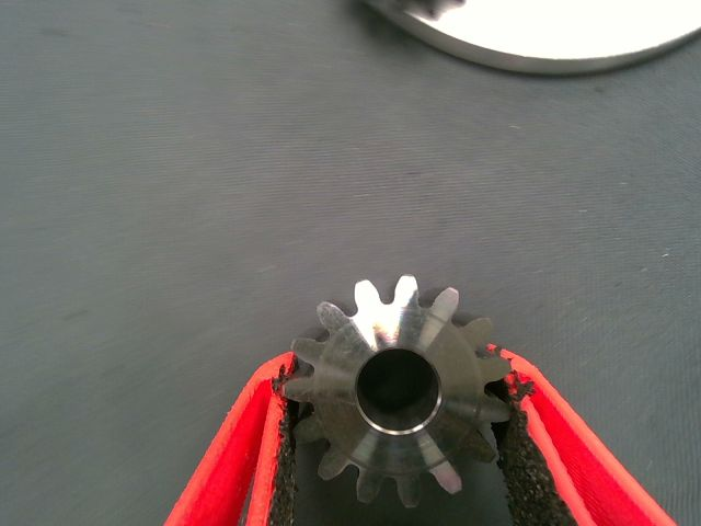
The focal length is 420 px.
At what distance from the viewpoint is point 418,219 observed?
0.345 feet

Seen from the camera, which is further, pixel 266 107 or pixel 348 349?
pixel 266 107

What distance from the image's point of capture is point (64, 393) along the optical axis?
99mm

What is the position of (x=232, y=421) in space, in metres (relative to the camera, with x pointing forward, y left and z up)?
(0.074, 0.022, -0.029)

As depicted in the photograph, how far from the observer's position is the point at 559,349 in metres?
0.104

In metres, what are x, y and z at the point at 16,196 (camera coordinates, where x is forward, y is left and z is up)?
(0.103, 0.084, 0.015)

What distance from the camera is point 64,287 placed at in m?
0.101

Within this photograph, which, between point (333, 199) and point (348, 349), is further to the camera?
point (333, 199)

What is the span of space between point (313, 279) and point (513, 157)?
0.196 ft

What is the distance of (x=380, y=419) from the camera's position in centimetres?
7.5

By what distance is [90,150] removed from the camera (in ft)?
0.341

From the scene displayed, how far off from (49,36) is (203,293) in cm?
7.7

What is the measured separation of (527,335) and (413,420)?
0.044 meters

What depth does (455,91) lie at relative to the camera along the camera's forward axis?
0.353 feet

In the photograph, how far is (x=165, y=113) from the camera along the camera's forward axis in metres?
0.105

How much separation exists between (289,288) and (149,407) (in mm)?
44

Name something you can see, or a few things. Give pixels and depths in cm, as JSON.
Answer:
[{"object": "dark steel gear", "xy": [401, 382], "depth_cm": 8.0}]
